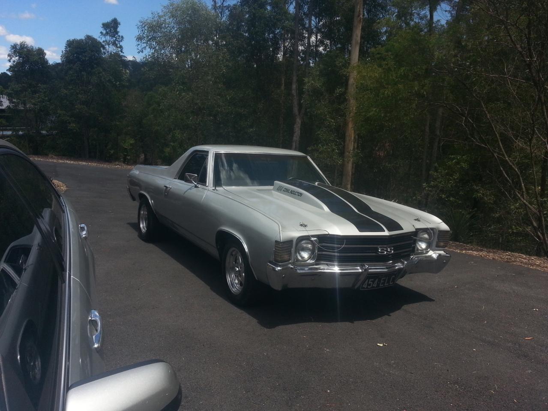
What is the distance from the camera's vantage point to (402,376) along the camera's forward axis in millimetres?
3453

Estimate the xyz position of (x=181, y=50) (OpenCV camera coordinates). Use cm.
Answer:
(-392, -655, 1978)

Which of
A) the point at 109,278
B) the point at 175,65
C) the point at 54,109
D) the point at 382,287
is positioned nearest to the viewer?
the point at 382,287

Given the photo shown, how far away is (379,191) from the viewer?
57.3 ft

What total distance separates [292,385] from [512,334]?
2.33m

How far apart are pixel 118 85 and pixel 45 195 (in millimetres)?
30985

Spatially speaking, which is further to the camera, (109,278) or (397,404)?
(109,278)

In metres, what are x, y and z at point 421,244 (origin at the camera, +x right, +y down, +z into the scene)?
(1.54, 0.41, 4.90)

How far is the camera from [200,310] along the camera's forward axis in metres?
4.59

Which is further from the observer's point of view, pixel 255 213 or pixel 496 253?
pixel 496 253

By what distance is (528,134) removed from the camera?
352 inches

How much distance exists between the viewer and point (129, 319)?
429 centimetres

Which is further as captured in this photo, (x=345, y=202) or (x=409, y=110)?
(x=409, y=110)

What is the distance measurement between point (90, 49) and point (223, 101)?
1493 centimetres

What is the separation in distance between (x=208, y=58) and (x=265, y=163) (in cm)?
1368

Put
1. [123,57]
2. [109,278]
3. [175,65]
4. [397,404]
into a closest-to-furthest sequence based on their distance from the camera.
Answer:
[397,404], [109,278], [175,65], [123,57]

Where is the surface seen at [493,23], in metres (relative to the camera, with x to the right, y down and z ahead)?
(4.07, -3.37, 8.69)

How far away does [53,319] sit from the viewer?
1687mm

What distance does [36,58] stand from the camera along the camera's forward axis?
29398mm

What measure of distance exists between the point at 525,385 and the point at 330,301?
2.05 m

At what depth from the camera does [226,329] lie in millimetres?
4156

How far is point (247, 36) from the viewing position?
69.8 ft

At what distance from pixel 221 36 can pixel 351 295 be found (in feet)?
60.3
